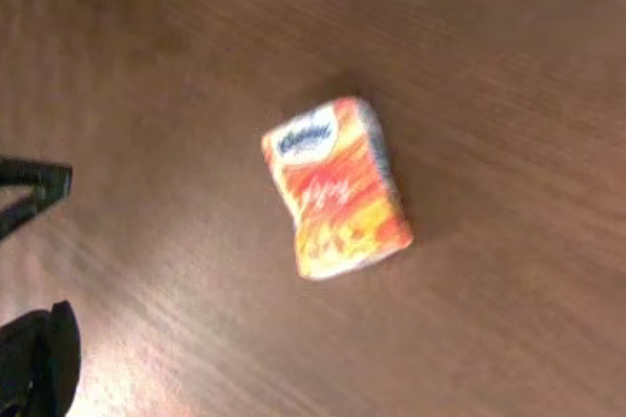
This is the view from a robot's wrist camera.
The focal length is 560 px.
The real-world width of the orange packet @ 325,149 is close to 5.0 centimetres.
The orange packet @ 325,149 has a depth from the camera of 26.8 centimetres.
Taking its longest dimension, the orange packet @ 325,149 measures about 7.8 centimetres.
